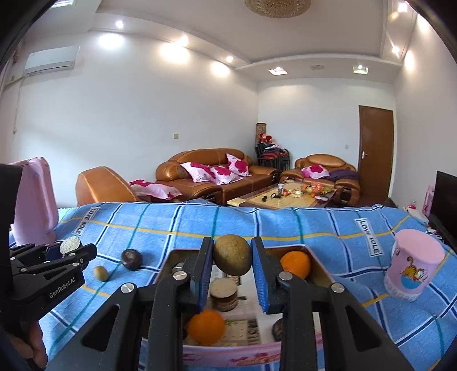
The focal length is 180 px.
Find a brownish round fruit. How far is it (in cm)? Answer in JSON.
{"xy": [233, 258], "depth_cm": 10.6}
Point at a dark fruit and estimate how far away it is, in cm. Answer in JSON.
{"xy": [131, 259], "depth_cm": 23.5}
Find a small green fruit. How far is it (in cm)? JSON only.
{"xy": [101, 273], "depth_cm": 19.5}
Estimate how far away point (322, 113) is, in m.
3.340
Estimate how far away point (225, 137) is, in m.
3.449
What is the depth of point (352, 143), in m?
3.092
